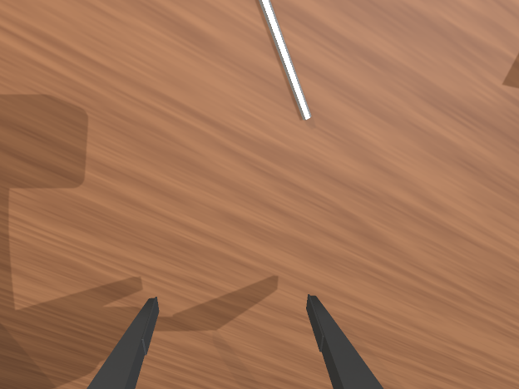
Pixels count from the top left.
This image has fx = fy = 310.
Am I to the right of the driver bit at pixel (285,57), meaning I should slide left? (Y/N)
N
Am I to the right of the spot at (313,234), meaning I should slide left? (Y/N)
N
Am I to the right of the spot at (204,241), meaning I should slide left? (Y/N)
Y
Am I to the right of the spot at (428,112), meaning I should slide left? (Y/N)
N
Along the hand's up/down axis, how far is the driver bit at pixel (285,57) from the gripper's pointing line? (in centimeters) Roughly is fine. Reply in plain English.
Should be 11 cm up.
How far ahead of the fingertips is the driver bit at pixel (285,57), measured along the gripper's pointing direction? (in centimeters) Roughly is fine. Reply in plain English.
Around 2 cm to go.
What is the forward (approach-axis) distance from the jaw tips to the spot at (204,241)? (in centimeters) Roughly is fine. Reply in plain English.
3 cm in the pointing direction.
